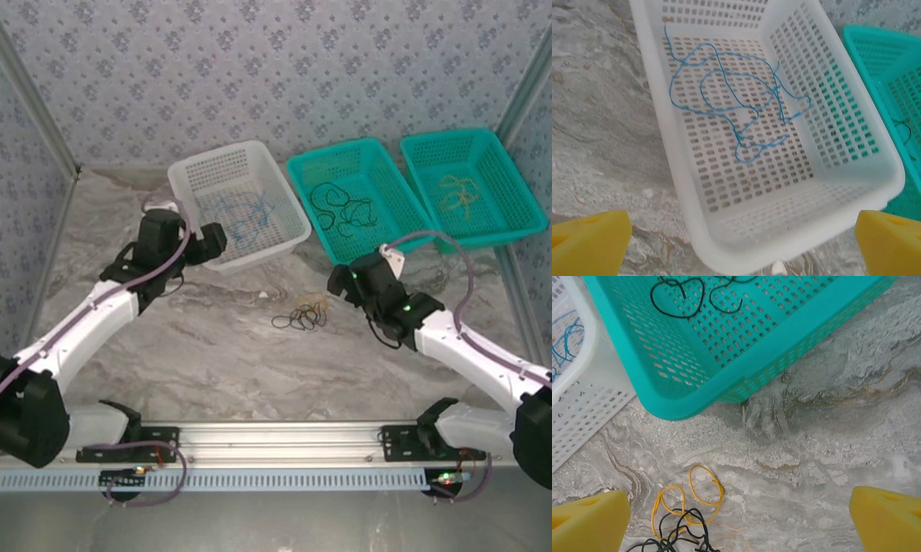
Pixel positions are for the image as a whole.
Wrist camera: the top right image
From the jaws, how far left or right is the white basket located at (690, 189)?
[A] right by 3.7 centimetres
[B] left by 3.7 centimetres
B
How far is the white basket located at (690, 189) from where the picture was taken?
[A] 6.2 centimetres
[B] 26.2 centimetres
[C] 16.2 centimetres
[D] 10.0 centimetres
C
